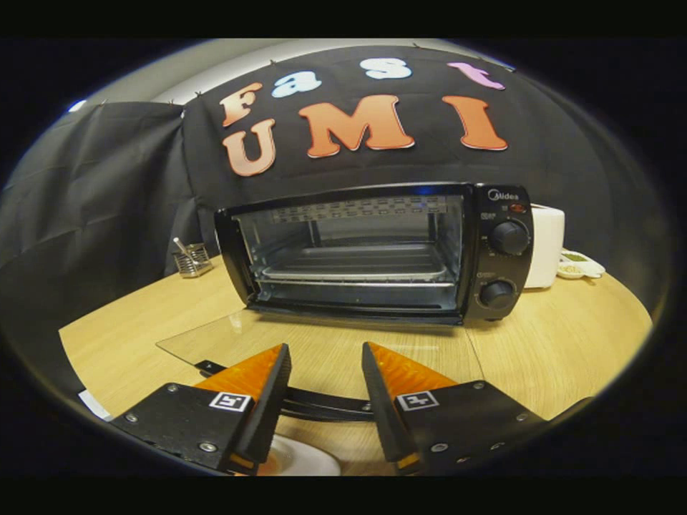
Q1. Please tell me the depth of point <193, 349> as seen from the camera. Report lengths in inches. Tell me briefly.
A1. It's 9.8 inches away.

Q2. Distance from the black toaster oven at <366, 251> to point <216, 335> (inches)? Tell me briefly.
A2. 11.4 inches or so.

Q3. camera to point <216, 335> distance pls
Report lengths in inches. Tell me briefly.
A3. That's 11.2 inches.

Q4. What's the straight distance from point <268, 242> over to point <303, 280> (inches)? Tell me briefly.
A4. 4.3 inches

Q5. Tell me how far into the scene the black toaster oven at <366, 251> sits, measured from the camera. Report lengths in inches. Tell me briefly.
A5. Roughly 15.4 inches from the viewpoint.

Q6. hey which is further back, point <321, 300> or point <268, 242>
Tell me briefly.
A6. Point <268, 242> sits farther back.

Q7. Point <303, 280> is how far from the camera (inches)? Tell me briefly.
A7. Its depth is about 11.8 inches.

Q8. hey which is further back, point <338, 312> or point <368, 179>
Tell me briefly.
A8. Farther: point <368, 179>

